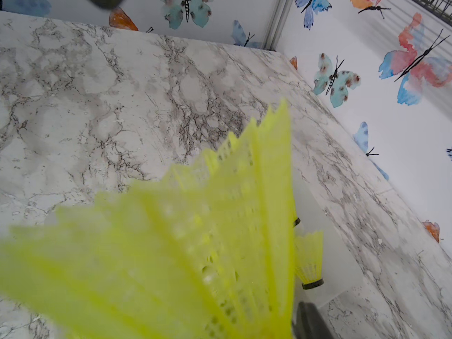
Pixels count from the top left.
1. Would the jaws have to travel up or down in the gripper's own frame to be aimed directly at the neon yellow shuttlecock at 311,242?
down
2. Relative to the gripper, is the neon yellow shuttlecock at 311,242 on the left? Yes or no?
no
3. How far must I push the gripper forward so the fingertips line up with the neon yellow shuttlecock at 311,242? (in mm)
163 mm
